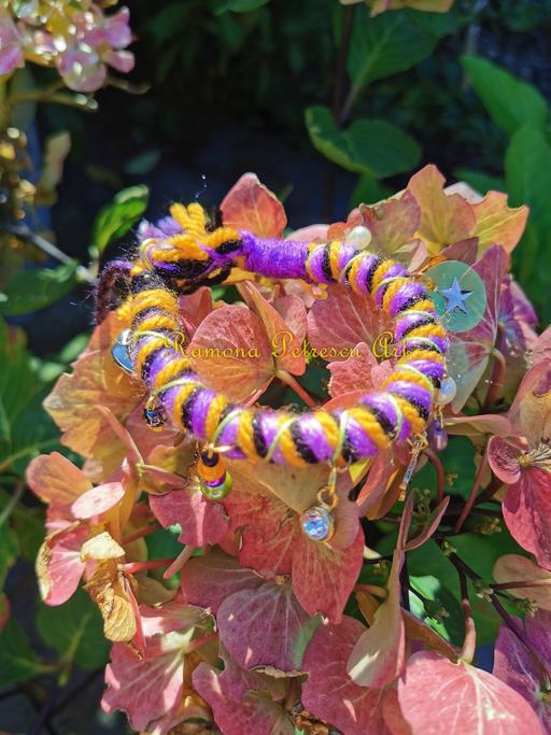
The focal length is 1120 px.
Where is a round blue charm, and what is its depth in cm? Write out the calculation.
Position in the image: (457, 295)
Edge pixels: (447, 260), (468, 329)
Size in the image = sqrt((468 - 447)^2 + (329 - 260)^2) = 72 px
Actual size: about 1.6 cm
Depth = focal length * actual size / size in the image = 1120 * 1.6 / 72 = 24.9 cm
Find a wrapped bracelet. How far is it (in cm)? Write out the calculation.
Position in the image: (262, 423)
Edge pixels: (103, 281), (436, 413)
Size in the image = sqrt((436 - 103)^2 + (413 - 281)^2) = 358 px
Actual size: about 7.3 cm
Depth = focal length * actual size / size in the image = 1120 * 7.3 / 358 = 22.8 cm
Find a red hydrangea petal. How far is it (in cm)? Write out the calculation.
Position in the image: (266, 627)
Edge pixels: (221, 606), (305, 648)
Size in the image = sqrt((305 - 221)^2 + (648 - 606)^2) = 94 px
Actual size: about 1.9 cm
Depth = focal length * actual size / size in the image = 1120 * 1.9 / 94 = 22.6 cm
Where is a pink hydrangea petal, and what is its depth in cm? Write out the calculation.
Position in the image: (381, 640)
Edge pixels: (369, 686), (399, 552)
Size in the image = sqrt((399 - 369)^2 + (686 - 552)^2) = 137 px
Actual size: about 2.6 cm
Depth = focal length * actual size / size in the image = 1120 * 2.6 / 137 = 21.3 cm
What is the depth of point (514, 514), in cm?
23.1
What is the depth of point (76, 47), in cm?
31.9
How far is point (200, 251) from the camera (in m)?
0.253
